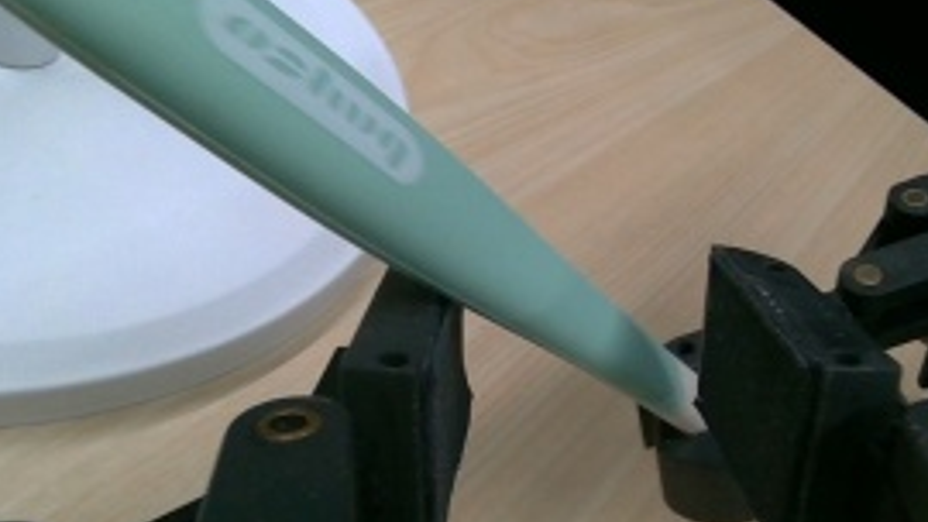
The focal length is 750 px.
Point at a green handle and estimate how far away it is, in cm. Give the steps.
Pixel: (307, 104)
Edges: (272, 189), (352, 69)
Span in the image = sqrt((352 - 272)^2 + (189 - 69)^2) = 144 px
Physical span: about 1.4 cm
Distance = focal length * physical span / span in the image = 750 * 1.4 / 144 = 7.3 cm
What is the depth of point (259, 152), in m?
0.067
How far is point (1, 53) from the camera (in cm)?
18.2
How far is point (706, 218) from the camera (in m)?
0.287
